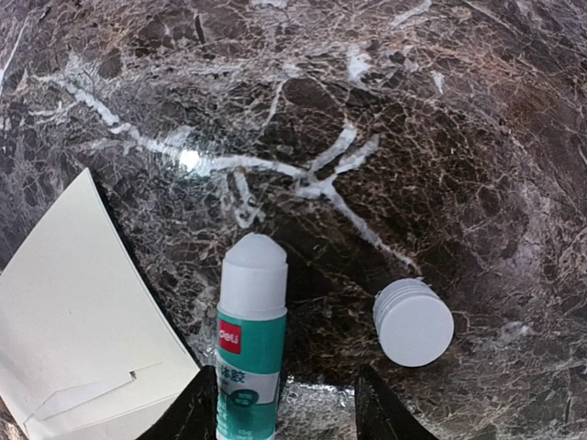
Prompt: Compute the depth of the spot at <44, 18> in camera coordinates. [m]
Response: 0.136 m

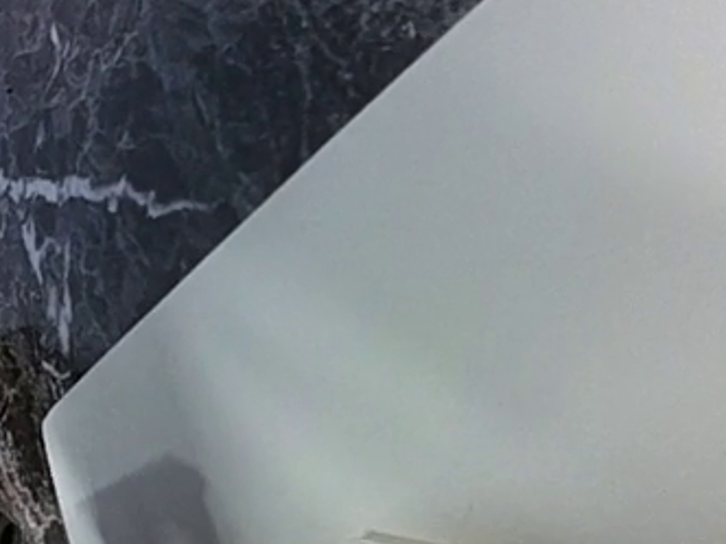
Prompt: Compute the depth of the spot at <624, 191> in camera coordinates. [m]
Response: 0.071 m

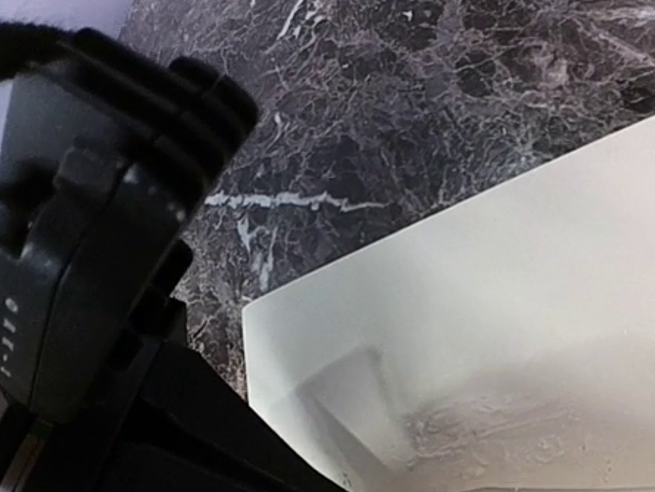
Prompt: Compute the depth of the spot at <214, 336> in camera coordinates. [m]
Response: 0.243 m

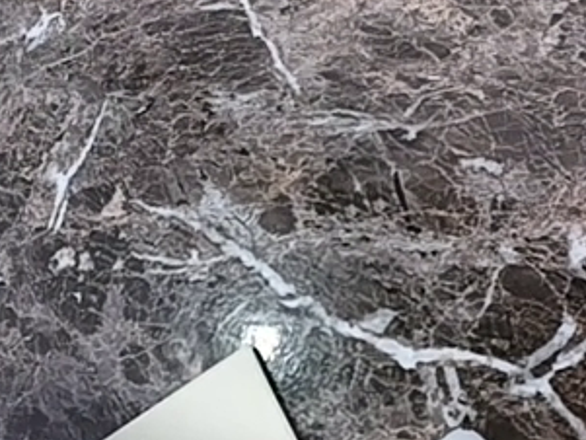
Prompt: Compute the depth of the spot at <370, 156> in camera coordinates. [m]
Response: 0.255 m

